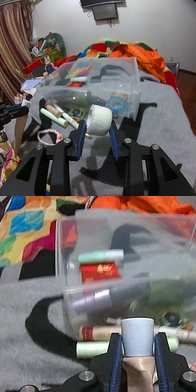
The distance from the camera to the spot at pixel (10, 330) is 22 cm.
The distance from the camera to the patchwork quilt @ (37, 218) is 65 cm.
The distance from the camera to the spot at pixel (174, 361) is 9 cm.
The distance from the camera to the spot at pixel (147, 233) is 32 cm.
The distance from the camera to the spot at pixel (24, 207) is 68 cm.
